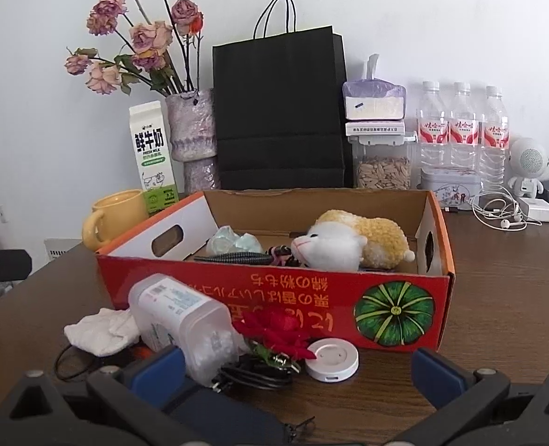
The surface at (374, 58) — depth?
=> 20.6 in
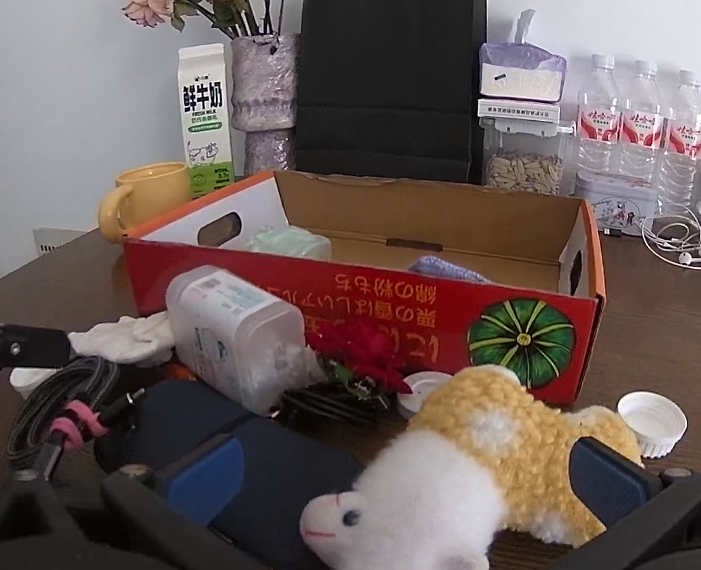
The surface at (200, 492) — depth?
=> 4.0 in
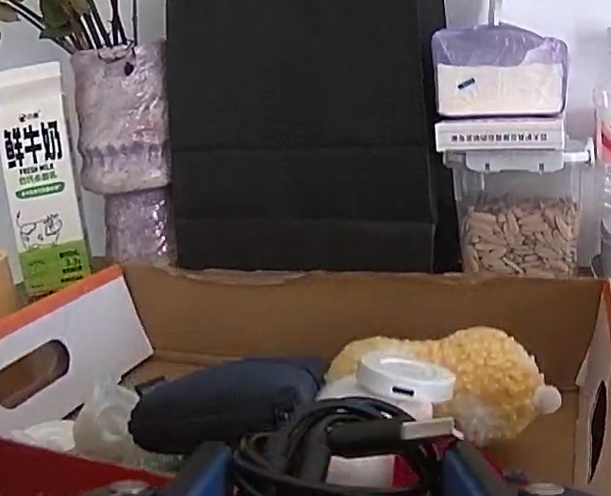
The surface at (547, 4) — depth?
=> 23.3 in
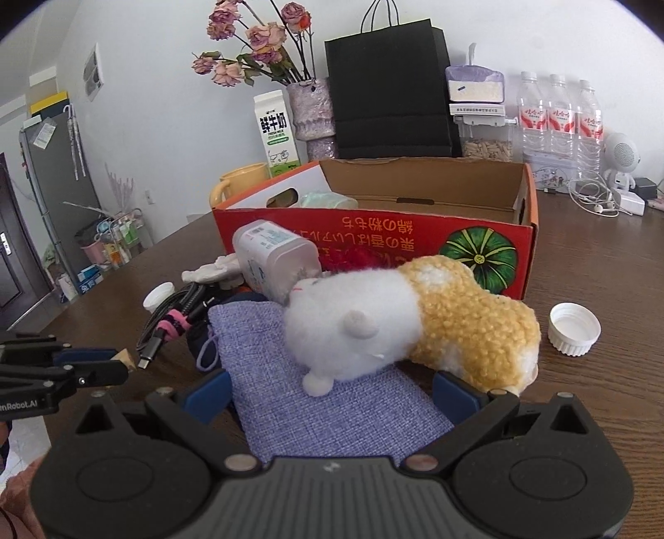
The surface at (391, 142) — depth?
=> 22.1 in
